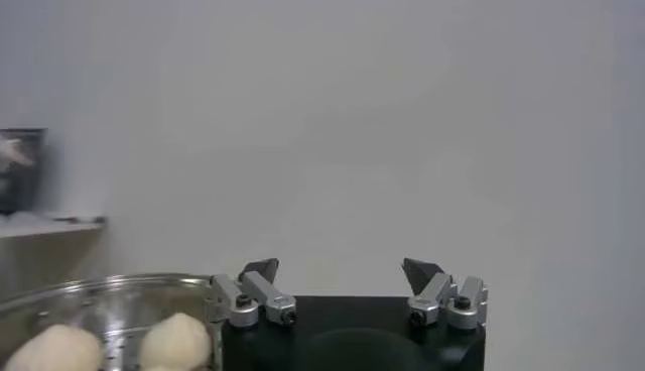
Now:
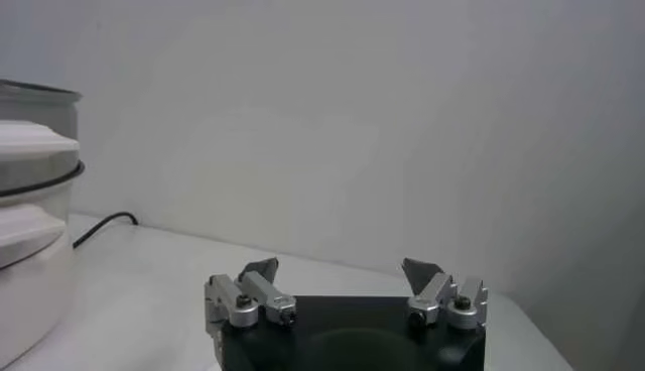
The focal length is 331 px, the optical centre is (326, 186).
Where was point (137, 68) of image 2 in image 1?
[299, 227]
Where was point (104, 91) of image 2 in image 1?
[271, 247]
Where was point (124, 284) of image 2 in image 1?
out of view
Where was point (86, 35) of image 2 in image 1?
[259, 202]
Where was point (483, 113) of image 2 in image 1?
out of view
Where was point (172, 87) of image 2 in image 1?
[329, 244]
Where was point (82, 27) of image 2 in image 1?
[257, 195]
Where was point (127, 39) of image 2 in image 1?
[291, 204]
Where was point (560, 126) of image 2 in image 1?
out of view
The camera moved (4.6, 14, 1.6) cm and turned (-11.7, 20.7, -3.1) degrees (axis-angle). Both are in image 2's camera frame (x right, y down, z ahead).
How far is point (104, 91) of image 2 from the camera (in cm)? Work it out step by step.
In image 1: (271, 247)
Lens distortion: small
Corrected for the turn = (271, 247) rotated by (11.7, -20.7, 3.1) degrees = (134, 175)
Disparity in y = 175 − 91 = 84 px
Pixels from centre = 175 − 186 = -11 px
Depth = (focal length × move down − pixels from centre × move ahead) ÷ disparity = (331 × 14 − (-11) × 1.6) ÷ 84 = (4634 − (-17.6)) ÷ 84 = 4651.6 ÷ 84 = 55.4 cm
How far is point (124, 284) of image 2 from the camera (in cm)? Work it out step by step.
In image 1: out of view, so can't triangulate
Depth ≈ 40.2 cm
